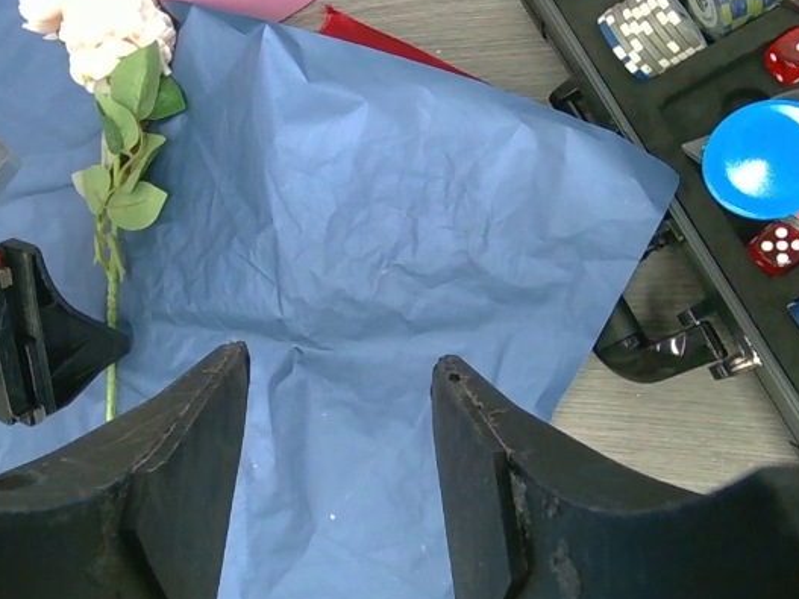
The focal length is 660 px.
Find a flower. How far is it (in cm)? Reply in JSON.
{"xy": [115, 18], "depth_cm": 40.7}
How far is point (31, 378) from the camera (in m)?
0.355
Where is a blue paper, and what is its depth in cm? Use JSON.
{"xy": [410, 222], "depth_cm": 34.3}
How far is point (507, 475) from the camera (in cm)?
8.0
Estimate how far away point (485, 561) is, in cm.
9.1
